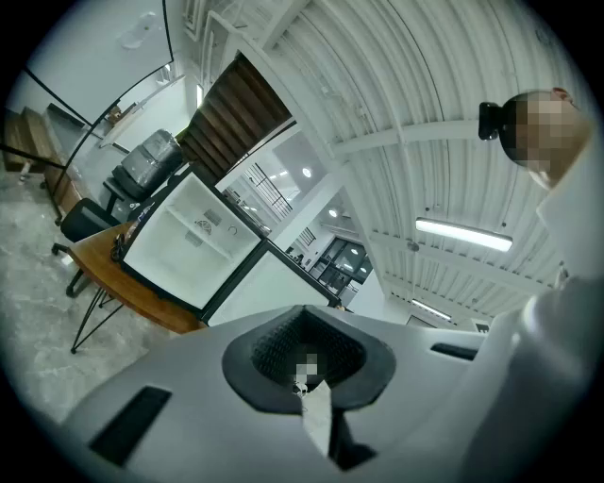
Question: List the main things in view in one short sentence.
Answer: There is a wooden table, an office chair, a staircase, ceiling lights, a white ribbed ceiling and a person with a blurred face.

Question: Give the depth of the spot at <261, 241> relative to the camera. (in cm) Format: JSON
Answer: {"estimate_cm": 58}

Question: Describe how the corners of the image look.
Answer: Black, with a rounded fisheye border.

Question: Which sits further from the lens, the point at <183, 245> or the spot at <315, 143>? Format: JSON
Answer: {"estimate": "spot at <315, 143>"}

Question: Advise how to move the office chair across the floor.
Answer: Roll it gently on its base.

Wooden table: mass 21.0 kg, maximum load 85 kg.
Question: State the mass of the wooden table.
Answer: 21.0 kg

